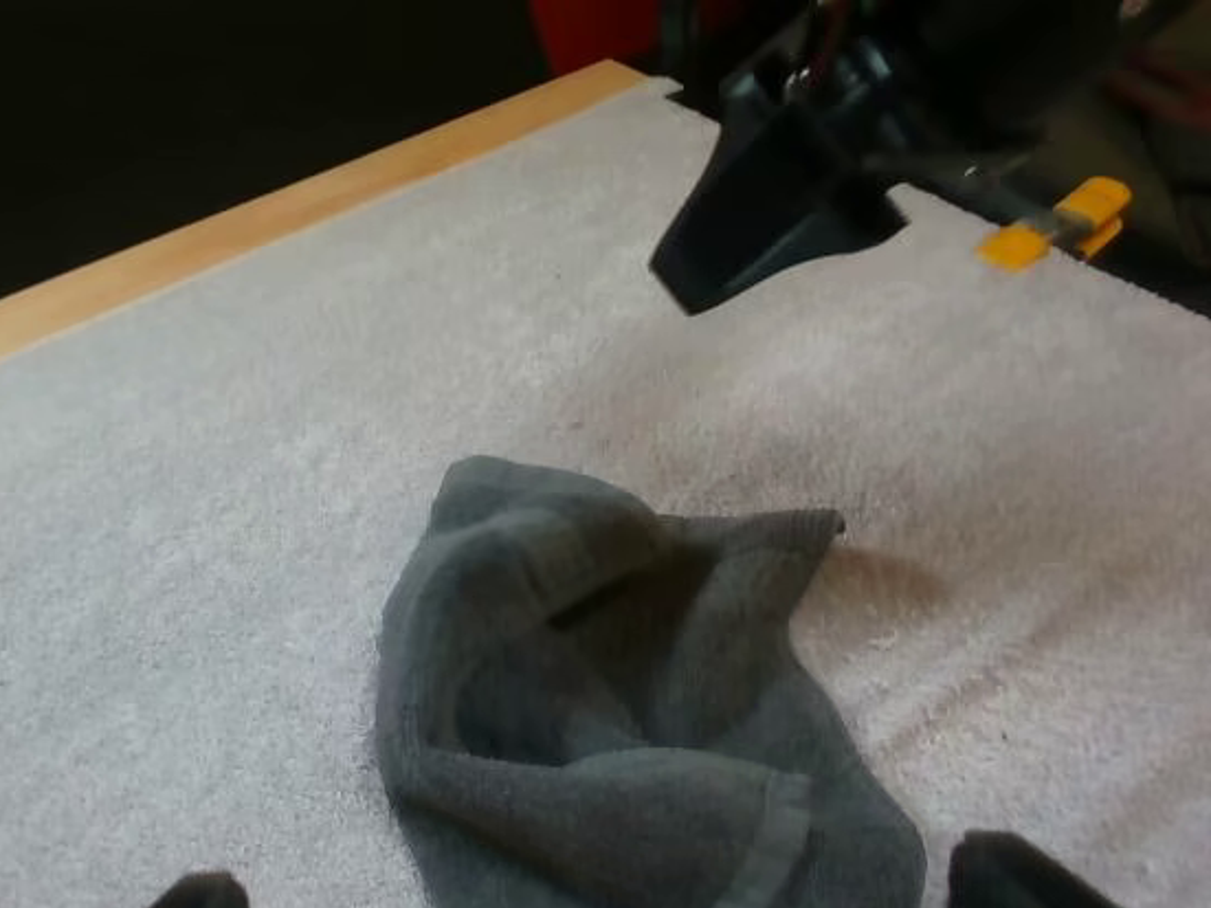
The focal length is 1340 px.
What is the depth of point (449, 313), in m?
0.546
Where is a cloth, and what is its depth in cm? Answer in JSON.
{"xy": [686, 869], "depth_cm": 35.7}
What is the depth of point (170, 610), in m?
0.434
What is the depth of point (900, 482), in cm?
46.9
